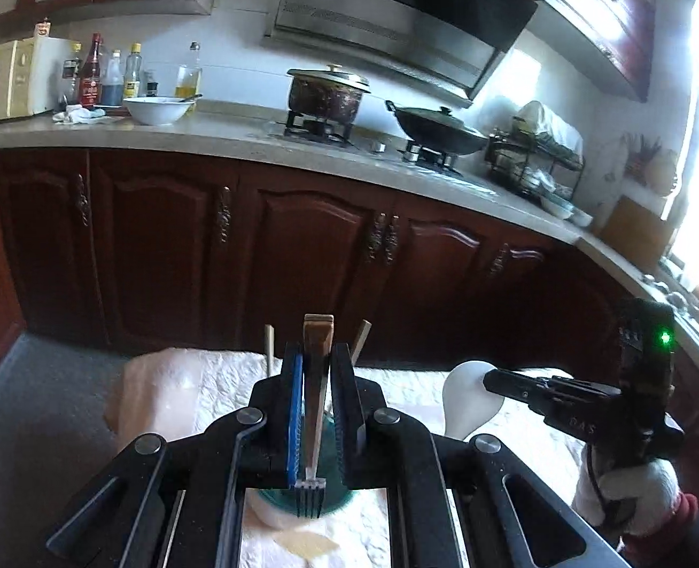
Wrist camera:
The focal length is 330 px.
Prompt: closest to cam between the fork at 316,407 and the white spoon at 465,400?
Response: fork

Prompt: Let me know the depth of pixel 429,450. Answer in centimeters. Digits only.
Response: 7

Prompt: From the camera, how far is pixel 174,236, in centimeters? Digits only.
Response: 76

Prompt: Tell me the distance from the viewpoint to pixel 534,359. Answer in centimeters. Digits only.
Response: 120

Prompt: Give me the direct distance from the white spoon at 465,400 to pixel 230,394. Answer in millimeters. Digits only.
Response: 307

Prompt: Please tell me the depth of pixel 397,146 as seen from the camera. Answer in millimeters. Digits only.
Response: 1217

